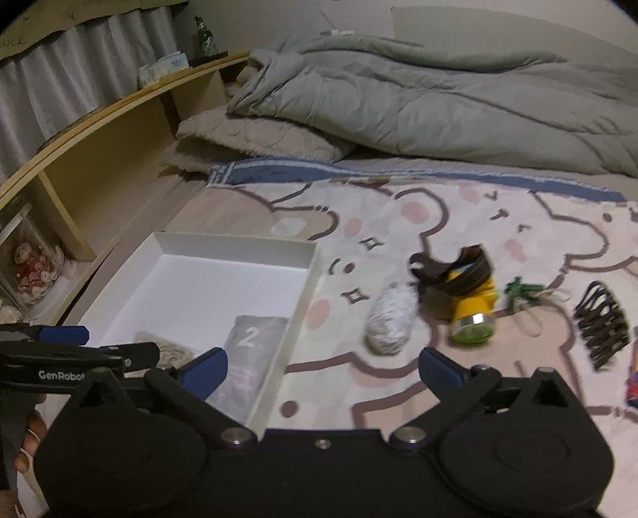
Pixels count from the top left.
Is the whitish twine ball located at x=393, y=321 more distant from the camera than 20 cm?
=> Yes
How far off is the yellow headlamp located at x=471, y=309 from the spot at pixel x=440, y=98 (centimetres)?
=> I'd say 59 cm.
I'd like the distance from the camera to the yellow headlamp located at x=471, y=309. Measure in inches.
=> That's 11 in.
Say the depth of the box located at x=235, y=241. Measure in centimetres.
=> Maybe 44 cm.
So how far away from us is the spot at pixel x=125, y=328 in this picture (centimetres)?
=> Around 39 cm.
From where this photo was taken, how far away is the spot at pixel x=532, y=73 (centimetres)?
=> 61 cm, roughly.
